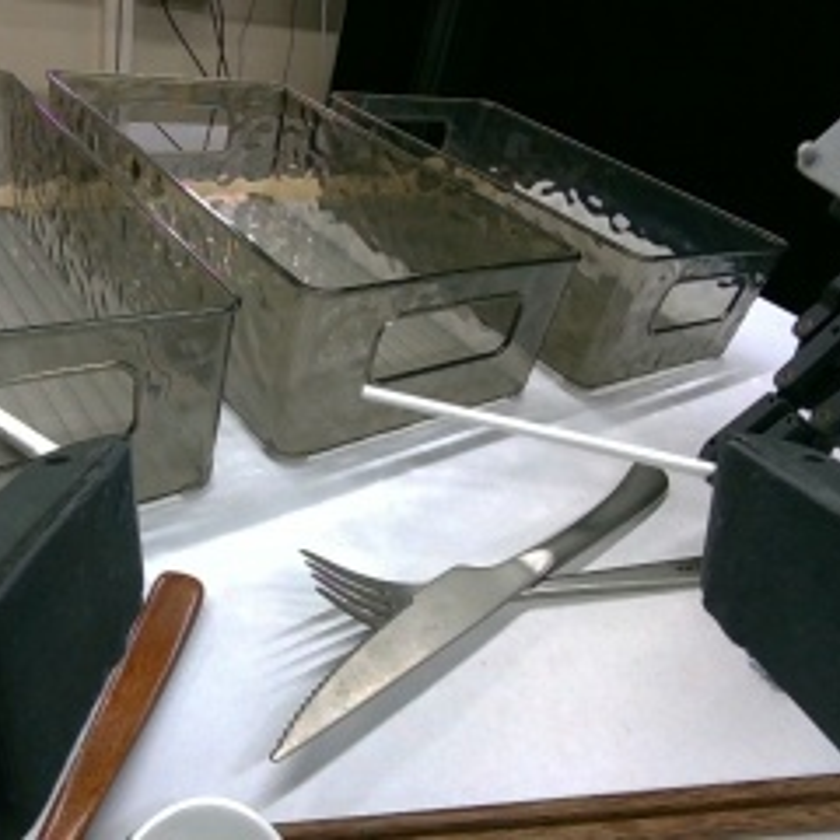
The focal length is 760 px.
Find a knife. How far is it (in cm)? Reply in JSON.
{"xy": [470, 589], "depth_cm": 25.2}
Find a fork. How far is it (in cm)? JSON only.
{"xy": [372, 596], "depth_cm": 24.9}
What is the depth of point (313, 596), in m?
0.249
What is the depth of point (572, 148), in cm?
53.4
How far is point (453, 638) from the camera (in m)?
0.235
